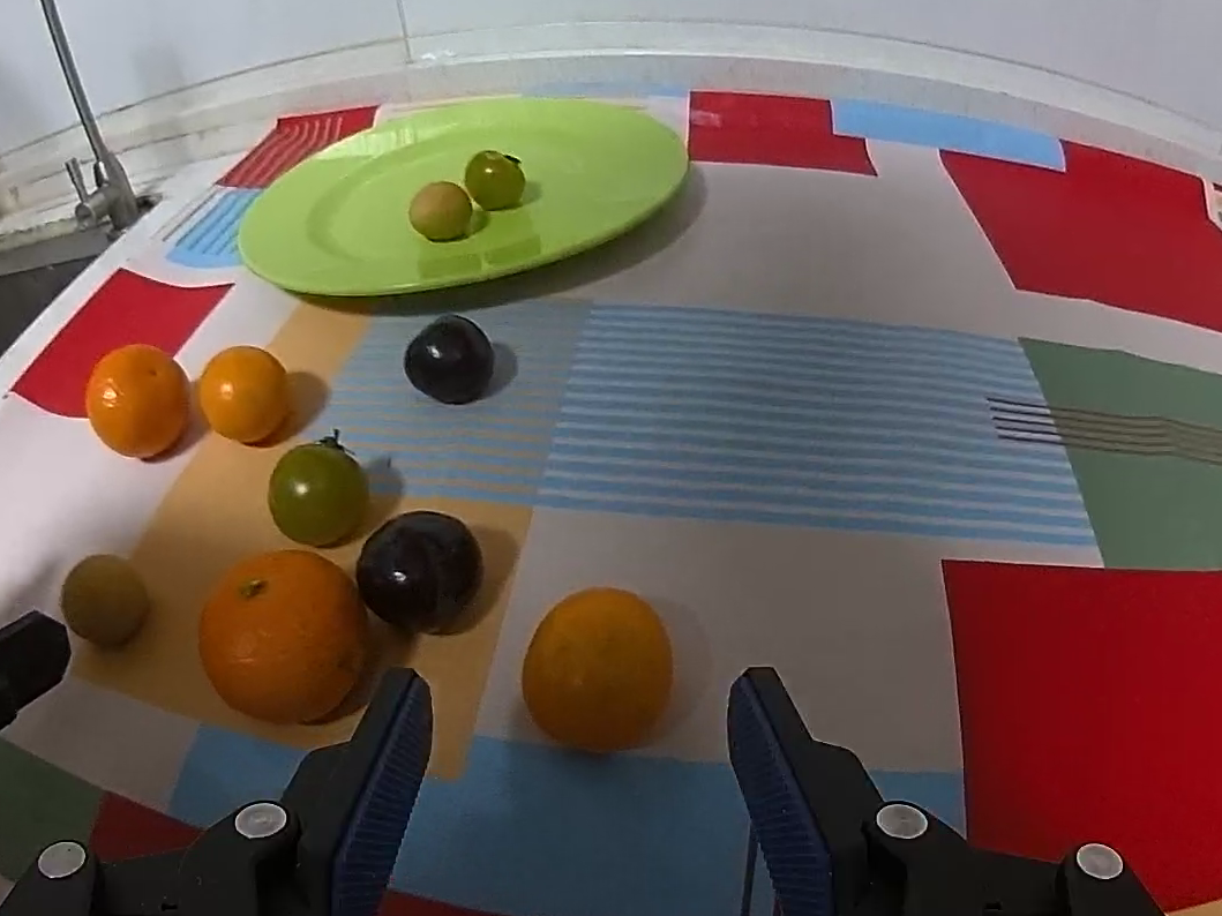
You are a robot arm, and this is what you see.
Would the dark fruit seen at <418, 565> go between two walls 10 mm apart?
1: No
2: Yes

1

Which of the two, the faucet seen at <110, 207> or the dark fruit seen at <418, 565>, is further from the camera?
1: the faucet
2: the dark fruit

1

